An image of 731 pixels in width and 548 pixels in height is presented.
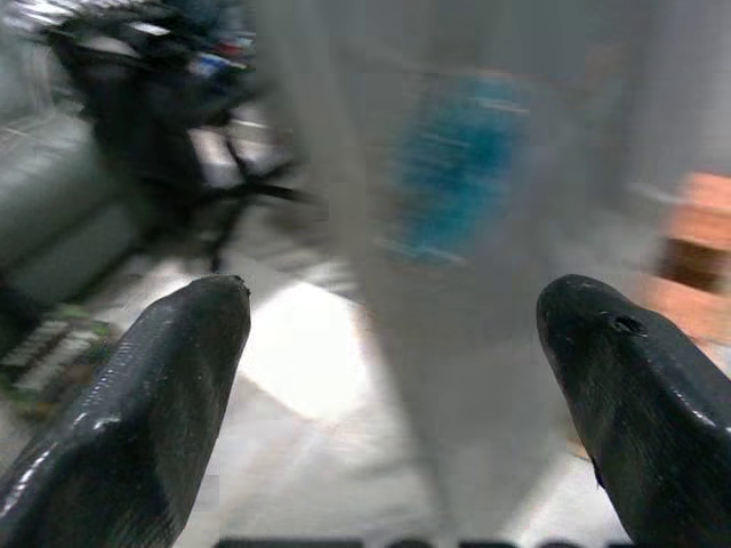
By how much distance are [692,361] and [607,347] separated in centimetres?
1.2

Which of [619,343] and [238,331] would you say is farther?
[238,331]

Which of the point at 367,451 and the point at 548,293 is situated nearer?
the point at 548,293

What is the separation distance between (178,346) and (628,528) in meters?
0.074

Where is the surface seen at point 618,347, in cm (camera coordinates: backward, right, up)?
(-7.2, 3.9, -1.2)

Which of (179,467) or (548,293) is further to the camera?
(548,293)

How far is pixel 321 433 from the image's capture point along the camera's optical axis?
878mm

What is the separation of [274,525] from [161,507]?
2.774 feet

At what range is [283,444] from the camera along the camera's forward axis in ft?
2.891

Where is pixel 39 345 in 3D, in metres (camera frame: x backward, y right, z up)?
(-0.969, -0.692, -0.152)

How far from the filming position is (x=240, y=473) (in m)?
0.864

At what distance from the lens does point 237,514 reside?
2.687ft

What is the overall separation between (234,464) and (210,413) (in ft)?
2.934

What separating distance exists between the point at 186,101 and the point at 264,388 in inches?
25.10

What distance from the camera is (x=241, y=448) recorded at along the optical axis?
89.4 cm

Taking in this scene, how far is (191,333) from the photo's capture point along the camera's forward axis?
7.2 cm

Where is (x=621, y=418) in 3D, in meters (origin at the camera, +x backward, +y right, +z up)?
(-0.070, 0.039, -0.022)

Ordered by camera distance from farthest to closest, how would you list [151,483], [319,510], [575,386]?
[319,510] > [575,386] > [151,483]

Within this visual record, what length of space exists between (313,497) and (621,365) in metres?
0.843

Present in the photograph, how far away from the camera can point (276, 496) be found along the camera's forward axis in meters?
0.825

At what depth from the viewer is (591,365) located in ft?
0.261

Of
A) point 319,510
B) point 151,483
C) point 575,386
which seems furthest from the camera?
point 319,510

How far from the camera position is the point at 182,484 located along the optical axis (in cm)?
7.0
